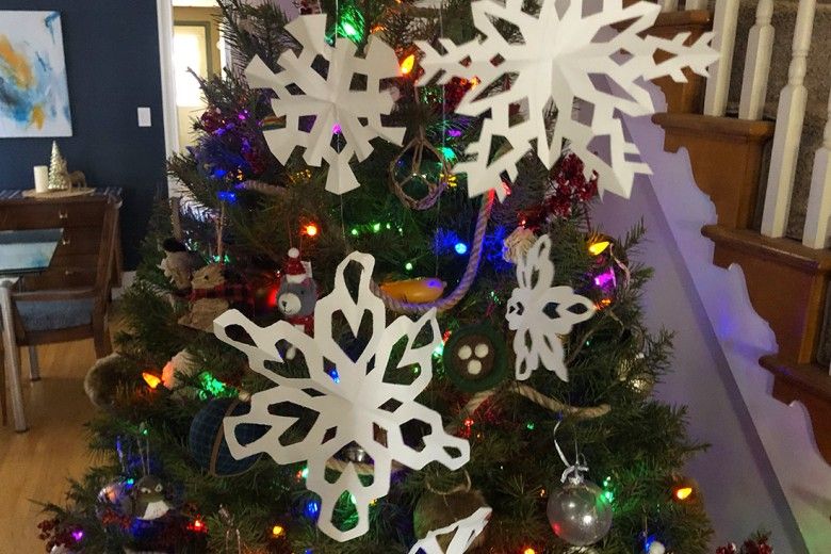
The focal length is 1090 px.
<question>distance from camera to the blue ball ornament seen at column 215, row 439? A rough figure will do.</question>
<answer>96 centimeters.</answer>
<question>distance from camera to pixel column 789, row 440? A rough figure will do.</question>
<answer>116 centimeters.</answer>
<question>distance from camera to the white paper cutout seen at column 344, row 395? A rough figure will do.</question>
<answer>80 centimeters.</answer>
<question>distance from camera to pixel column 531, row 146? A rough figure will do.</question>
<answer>77 centimeters.</answer>
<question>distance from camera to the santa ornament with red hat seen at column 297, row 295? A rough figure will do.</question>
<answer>93 centimeters.</answer>
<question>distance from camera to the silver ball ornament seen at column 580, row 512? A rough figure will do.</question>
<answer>96 centimeters.</answer>
